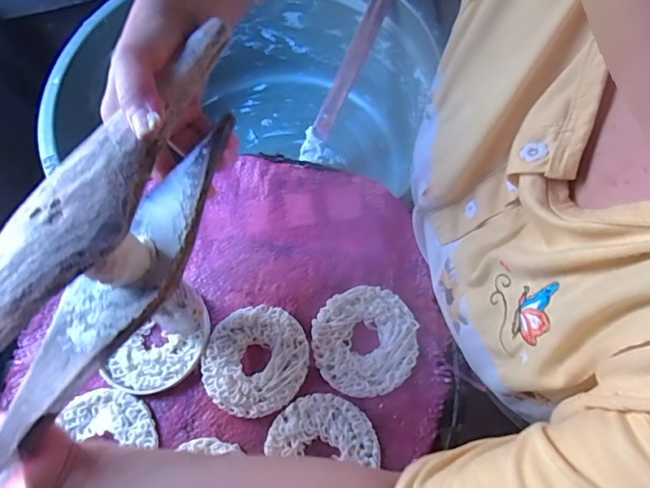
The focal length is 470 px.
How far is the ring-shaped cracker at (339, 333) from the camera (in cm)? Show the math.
Opposite edges: (364, 285), (364, 398)
Real size ~ 8.5 cm
Size in the image = 398 - 285 = 113 px
Distance from the camera = focal length * real size / size in the image = 470 * 8.5 / 113 = 35.4 cm
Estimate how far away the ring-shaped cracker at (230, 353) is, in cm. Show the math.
Opposite edges: (255, 306), (255, 418)
Real size ~ 8.5 cm
Size in the image = 418 - 306 = 112 px
Distance from the camera = focal length * real size / size in the image = 470 * 8.5 / 112 = 35.7 cm
